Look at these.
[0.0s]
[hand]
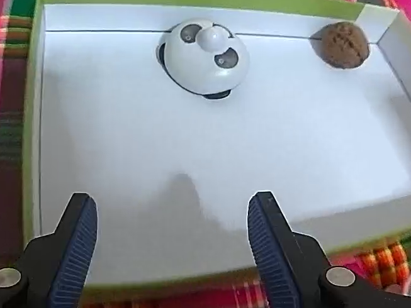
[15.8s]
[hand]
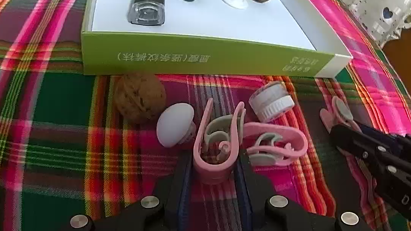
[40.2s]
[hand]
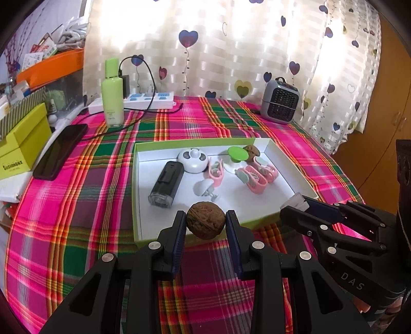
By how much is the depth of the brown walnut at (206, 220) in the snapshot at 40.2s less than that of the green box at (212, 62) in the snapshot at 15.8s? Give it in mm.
50 millimetres
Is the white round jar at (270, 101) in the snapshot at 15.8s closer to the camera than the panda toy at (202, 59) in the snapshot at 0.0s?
yes
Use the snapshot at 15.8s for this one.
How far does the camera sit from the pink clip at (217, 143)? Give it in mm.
121 millimetres
